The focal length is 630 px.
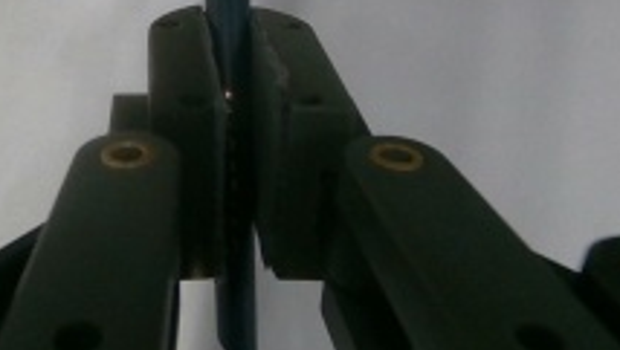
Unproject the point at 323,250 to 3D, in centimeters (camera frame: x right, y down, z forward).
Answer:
(0.1, 0.9, 7.9)

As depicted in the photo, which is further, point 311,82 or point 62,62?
point 62,62

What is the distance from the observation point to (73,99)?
0.127 m

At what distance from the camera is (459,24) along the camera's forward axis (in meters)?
0.144

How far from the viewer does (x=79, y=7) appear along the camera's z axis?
132 mm

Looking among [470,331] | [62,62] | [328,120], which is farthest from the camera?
[62,62]

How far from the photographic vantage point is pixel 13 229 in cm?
12.0

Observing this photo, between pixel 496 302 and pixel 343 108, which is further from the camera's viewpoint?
pixel 343 108

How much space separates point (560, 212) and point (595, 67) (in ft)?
0.109

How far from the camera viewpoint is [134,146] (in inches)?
2.66

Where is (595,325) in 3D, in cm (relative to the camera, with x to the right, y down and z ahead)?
(2.0, 1.1, 5.2)

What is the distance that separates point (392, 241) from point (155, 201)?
0.022 meters

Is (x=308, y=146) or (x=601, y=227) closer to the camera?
(x=308, y=146)

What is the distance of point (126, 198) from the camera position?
0.060m

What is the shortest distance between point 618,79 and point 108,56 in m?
0.109

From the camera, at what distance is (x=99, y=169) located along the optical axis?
6.3 cm

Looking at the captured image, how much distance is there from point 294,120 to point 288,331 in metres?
0.064

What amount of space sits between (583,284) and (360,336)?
23 mm

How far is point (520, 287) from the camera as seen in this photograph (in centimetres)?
5.5

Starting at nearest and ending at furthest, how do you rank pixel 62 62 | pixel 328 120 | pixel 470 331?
pixel 470 331, pixel 328 120, pixel 62 62

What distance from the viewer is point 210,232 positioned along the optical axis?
78mm

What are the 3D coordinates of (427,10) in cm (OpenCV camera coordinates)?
(2.5, -3.7, 14.4)
